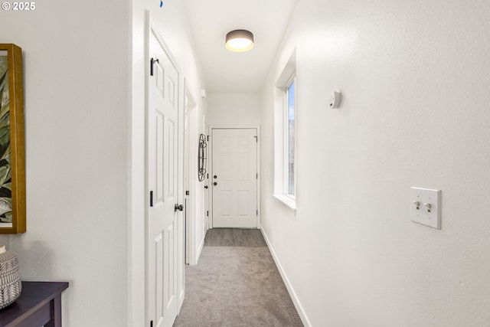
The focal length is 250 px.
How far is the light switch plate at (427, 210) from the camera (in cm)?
71.1
